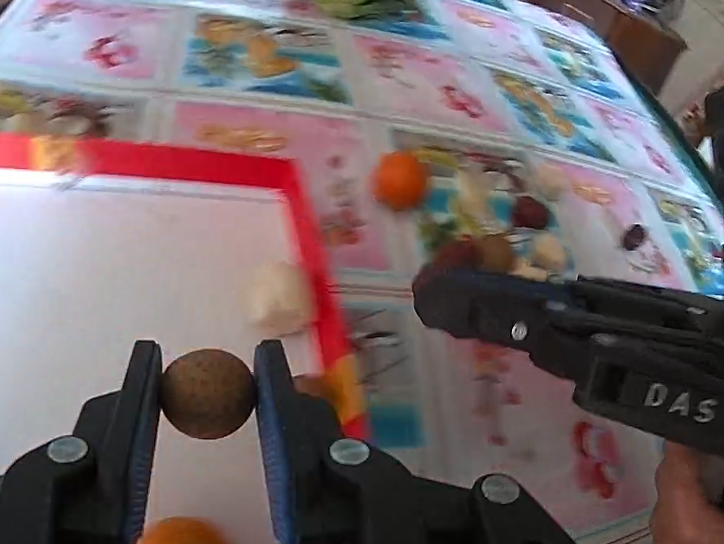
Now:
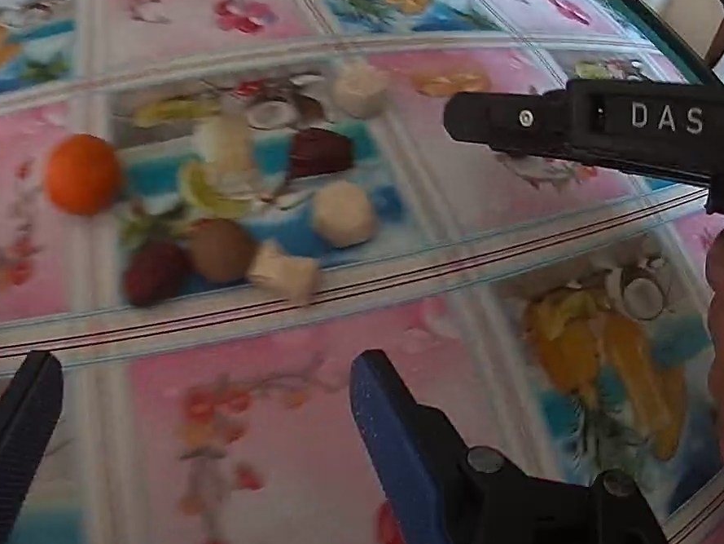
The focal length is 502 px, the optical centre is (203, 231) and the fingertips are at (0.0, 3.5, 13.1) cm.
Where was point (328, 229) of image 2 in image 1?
[545, 260]
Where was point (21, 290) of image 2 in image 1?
[353, 249]
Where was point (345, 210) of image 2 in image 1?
[555, 251]
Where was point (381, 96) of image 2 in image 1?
[558, 189]
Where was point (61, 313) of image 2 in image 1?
[387, 271]
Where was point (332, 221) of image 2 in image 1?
[548, 256]
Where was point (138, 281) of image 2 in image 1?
[448, 263]
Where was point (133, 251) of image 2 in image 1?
[429, 244]
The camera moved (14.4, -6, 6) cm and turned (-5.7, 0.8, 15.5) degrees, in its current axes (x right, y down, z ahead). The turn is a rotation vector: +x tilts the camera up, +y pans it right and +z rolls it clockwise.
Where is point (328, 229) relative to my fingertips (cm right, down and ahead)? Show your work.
In image 1: (545, 260)
Lens distortion: too large to triangulate
Depth by eye ≈ 18.8 cm
Right of the camera = (x - centre x) * depth / focal length = (328 - 203) * 18.8 / 502 = 4.7 cm
Down from the camera = (y - centre y) * depth / focal length = (229 - 231) * 18.8 / 502 = -0.1 cm
From the fingertips = (right, down, depth) - fingertips = (4.7, -0.1, 18.8) - (0.0, 3.5, 13.1) = (4.7, -3.6, 5.7) cm
Is that point where the fingertips would close? no
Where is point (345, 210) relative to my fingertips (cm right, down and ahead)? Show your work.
In image 1: (555, 251)
Lens distortion: too large to triangulate
Depth by eye ≈ 18.6 cm
Right of the camera = (x - centre x) * depth / focal length = (345 - 203) * 18.6 / 502 = 5.3 cm
Down from the camera = (y - centre y) * depth / focal length = (210 - 231) * 18.6 / 502 = -0.8 cm
From the fingertips = (right, down, depth) - fingertips = (5.3, -0.8, 18.6) - (0.0, 3.5, 13.1) = (5.3, -4.3, 5.5) cm
Is that point where the fingertips would close? no
